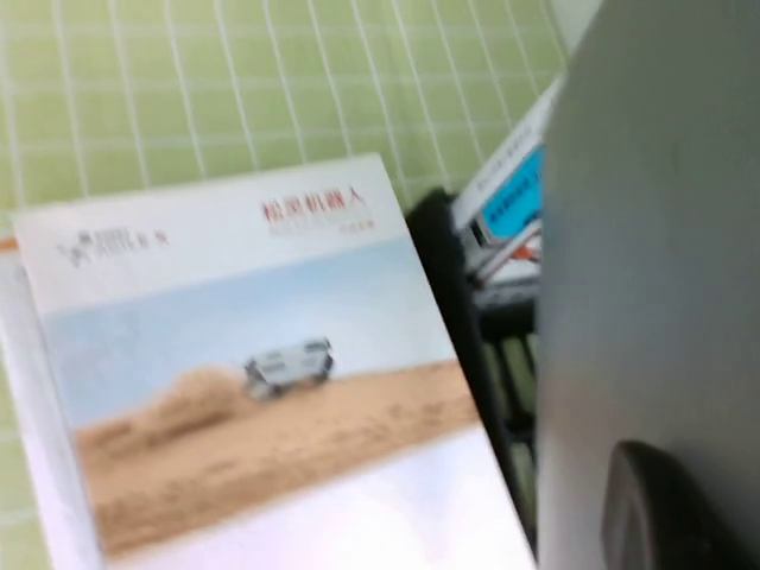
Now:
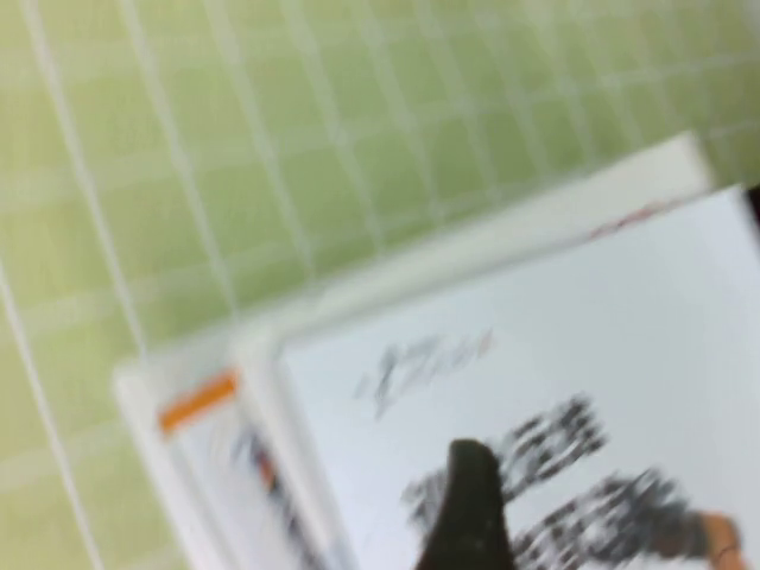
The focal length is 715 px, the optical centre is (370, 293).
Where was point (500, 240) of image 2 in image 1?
[225, 201]
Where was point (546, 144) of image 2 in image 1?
hidden
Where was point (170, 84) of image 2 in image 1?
[80, 91]
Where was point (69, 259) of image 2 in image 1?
out of view
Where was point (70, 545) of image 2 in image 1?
out of view
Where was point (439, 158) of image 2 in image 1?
[264, 164]
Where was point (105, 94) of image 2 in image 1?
[36, 91]
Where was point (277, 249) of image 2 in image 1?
hidden
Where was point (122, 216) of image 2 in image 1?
[29, 163]
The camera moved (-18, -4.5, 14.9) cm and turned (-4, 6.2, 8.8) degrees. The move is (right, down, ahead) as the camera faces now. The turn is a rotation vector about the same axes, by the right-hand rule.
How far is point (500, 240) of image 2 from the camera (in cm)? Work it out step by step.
Match in image 1: (225, 201)
Lens distortion: small
Without the rotation = (225, 201) rotated by (4, -6.2, -8.8) degrees = (124, 177)
Parallax in x = 124 − 500 = -376 px
Pixels from centre = 124 − 370 = -246 px
Depth = (focal length × move right − pixels from centre × move ahead) ÷ parallax = (715 × (-18) − (-246) × 14.9) ÷ (-376) = (-12870 − (-3665.4)) ÷ (-376) = -9204.6 ÷ (-376) = 24.5 cm
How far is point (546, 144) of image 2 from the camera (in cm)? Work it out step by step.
Match in image 1: hidden, so can't triangulate
Depth by eye ≈ 37.9 cm
